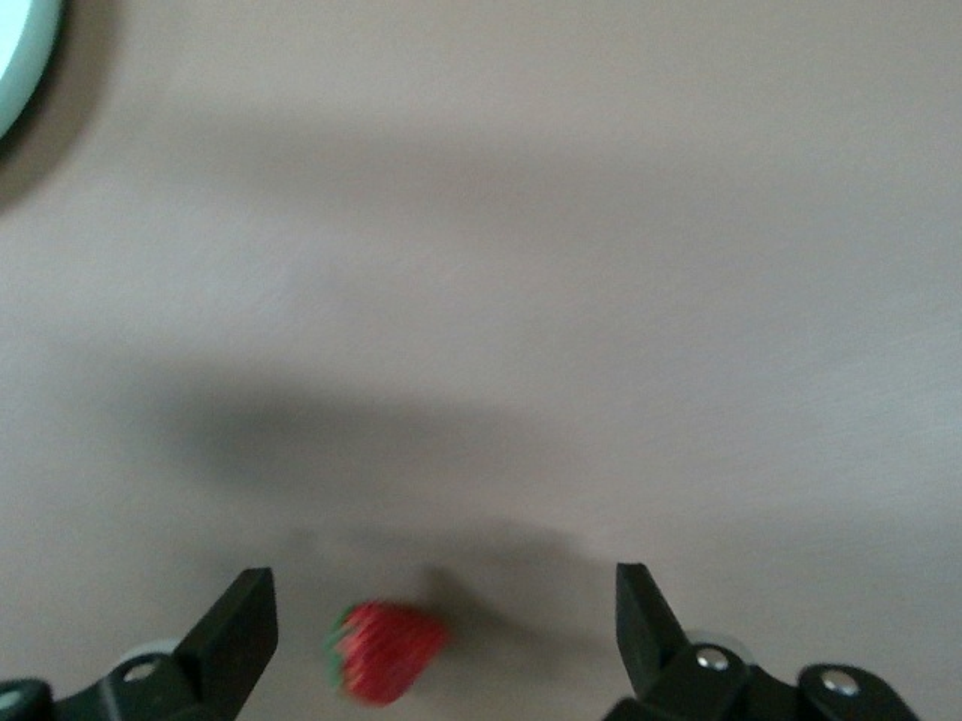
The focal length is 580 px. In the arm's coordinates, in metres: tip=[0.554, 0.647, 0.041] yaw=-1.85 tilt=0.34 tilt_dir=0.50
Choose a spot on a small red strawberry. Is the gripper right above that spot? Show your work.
Small red strawberry: at (382, 645)
Going straight down, the gripper lands at: (479, 548)
Error right in the image ≈ -0.026 m
Error up in the image ≈ -0.027 m
Image right, in the arm's axes = (cos(yaw), sin(yaw)) = (cos(-1.85), sin(-1.85)) = (-0.276, -0.961)
Image up, in the arm's axes = (-sin(yaw), cos(yaw)) = (0.961, -0.276)
Move = error right * image right + error up * image up = -0.026 * (-0.276, -0.961) + (-0.027) * (0.961, -0.276) = (-0.019, 0.032) m
New position = tip + move = (0.554, 0.647) + (-0.019, 0.032) = (0.535, 0.679) m
Length of the move = sqrt((-0.019)^2 + 0.032^2) = 0.037 m
Lined up (within 0.02 m)? 0.037 >= 0.02, so no
